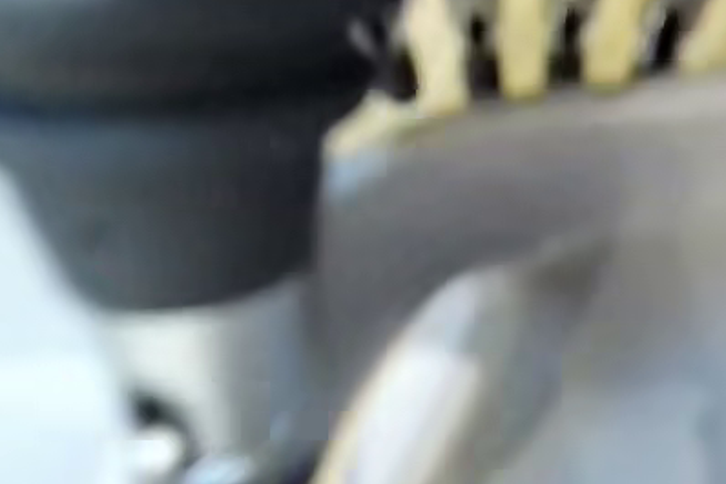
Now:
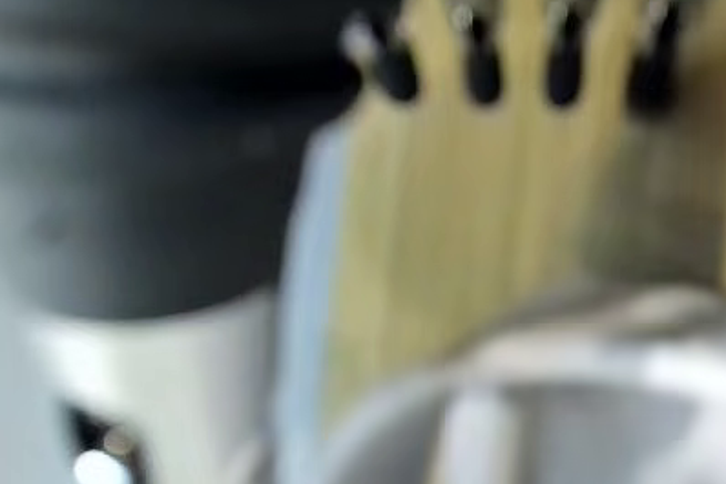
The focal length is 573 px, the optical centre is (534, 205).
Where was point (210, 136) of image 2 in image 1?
on the gripper
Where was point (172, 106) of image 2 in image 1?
on the gripper
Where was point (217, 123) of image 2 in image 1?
on the gripper
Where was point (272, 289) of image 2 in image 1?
on the gripper
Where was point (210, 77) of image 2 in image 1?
on the gripper
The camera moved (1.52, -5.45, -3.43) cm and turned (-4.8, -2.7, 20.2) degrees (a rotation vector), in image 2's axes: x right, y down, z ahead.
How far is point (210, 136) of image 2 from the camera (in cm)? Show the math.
Same point in image 1: it moves with the camera, so can't triangulate
Depth ≈ 6.7 cm
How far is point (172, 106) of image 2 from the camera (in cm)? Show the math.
Same point in image 1: it moves with the camera, so can't triangulate
Depth ≈ 6.3 cm
